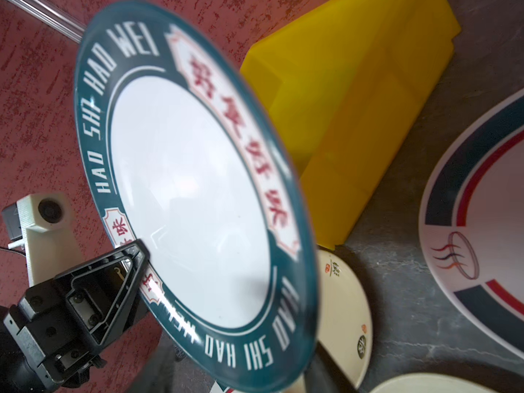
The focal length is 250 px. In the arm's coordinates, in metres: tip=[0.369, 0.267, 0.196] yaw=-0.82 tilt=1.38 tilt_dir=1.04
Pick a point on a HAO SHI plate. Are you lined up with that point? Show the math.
HAO SHI plate: pixel (194, 180)
Going straight down, the gripper lands at: (261, 361)
Offset right in the picture ≈ 0.015 m, after correcting for the viewing angle (in raw pixels, the point is left of the landing spot)
Offset up in the picture ≈ 0.063 m
Picture right, in the arm's axes = (cos(yaw), sin(yaw)) = (cos(-0.82), sin(-0.82)) = (0.682, -0.731)
Picture up, in the arm's axes = (-sin(yaw), cos(yaw)) = (0.731, 0.682)
Move = offset right × picture right + offset up × picture up = 0.015 × (0.682, -0.731) + 0.063 × (0.731, 0.682) = (0.056, 0.032) m
Target = tip + move = (0.369, 0.267) + (0.056, 0.032) = (0.425, 0.299) m
Length of the move = √(0.056² + 0.032²) = 0.064 m
Lined up (within 0.02 m)? 0.064 ≥ 0.02, so no
